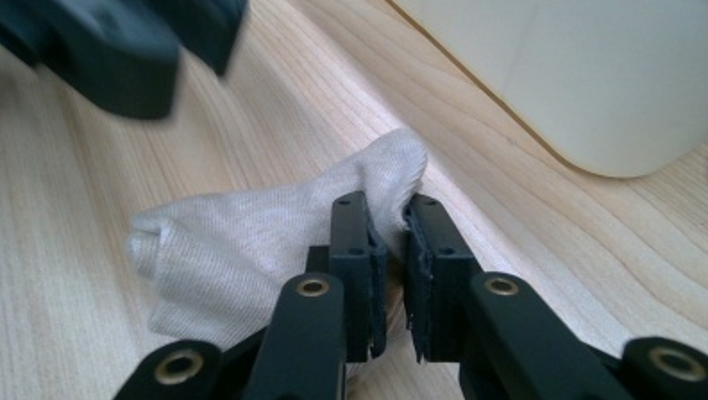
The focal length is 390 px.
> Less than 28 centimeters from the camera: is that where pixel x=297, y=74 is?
yes
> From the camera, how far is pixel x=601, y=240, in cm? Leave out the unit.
13.3
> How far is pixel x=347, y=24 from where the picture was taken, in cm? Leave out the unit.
19.7
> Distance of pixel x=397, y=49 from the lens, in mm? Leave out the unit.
186
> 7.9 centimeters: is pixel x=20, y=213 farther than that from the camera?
yes
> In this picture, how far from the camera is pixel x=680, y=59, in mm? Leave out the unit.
97
